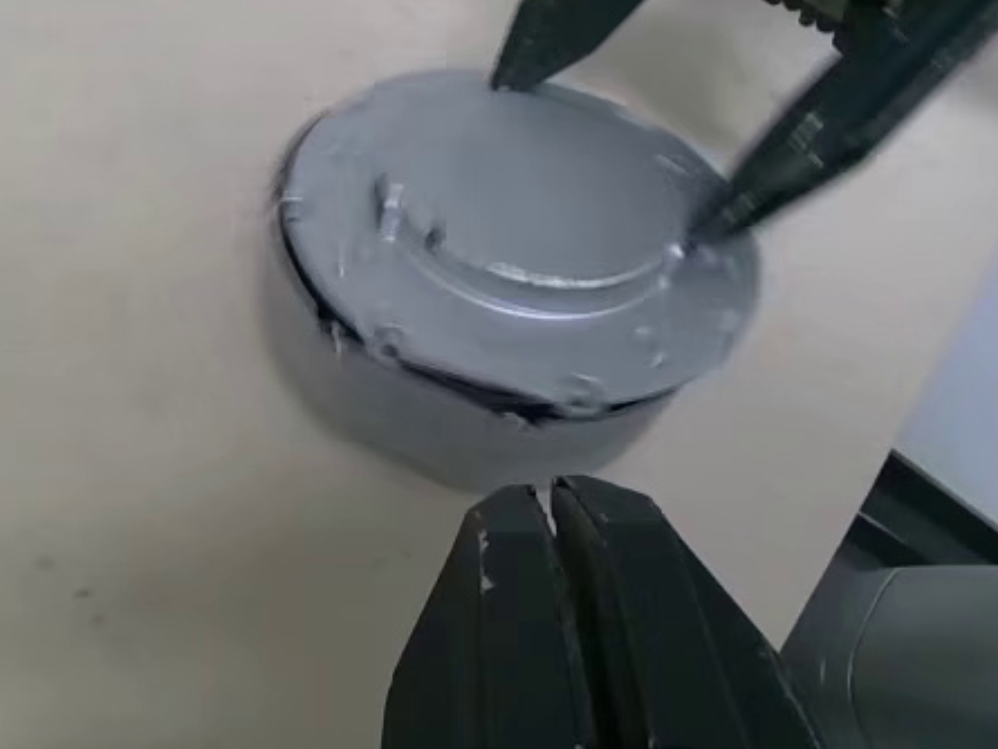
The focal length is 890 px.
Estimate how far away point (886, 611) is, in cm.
35.6
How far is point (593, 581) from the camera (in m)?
0.07
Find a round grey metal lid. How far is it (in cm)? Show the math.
Location: (487, 232)
Edge pixels: (287, 166), (751, 305)
Apparent size = sqrt((751 - 287)^2 + (305 - 166)^2) = 484 px
Actual size: about 9.2 cm
Depth = focal length * actual size / apparent size = 890 * 9.2 / 484 = 16.9 cm
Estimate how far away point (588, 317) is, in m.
0.16
